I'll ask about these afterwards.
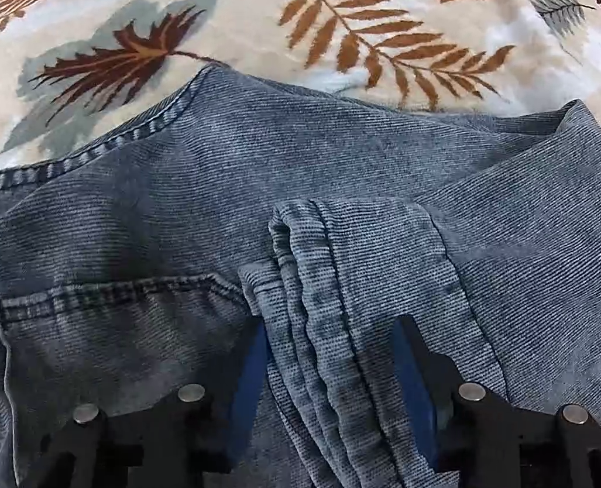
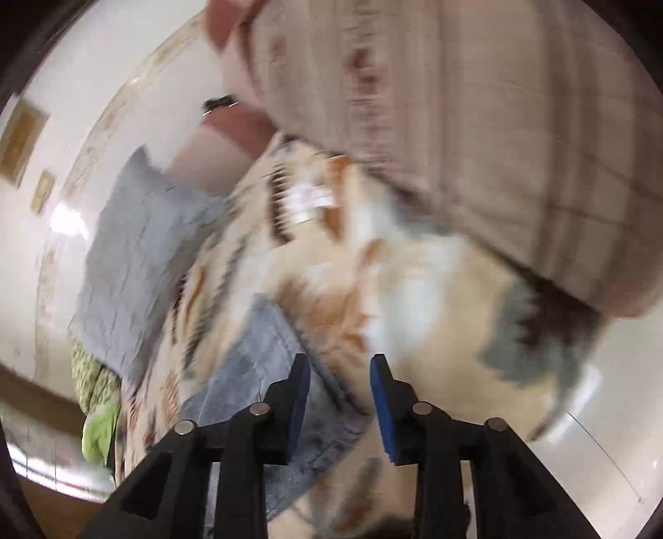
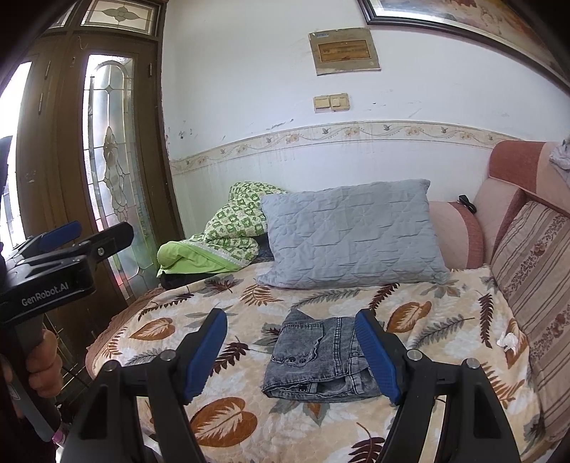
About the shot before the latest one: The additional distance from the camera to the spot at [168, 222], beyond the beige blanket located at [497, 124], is 15.5 inches.
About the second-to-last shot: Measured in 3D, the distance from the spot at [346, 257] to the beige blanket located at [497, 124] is 6.7 inches.
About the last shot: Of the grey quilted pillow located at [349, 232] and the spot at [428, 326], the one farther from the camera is the grey quilted pillow located at [349, 232].
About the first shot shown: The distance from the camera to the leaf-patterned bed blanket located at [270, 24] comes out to 7.9 inches.
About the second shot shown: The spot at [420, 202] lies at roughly 7.7 inches from the camera.
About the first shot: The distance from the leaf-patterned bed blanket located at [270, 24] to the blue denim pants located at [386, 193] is 5.7 inches.
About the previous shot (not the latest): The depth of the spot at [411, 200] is 8.0 inches.
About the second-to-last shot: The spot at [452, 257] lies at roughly 6.4 inches from the camera.
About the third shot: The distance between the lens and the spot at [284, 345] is 18.1 inches.
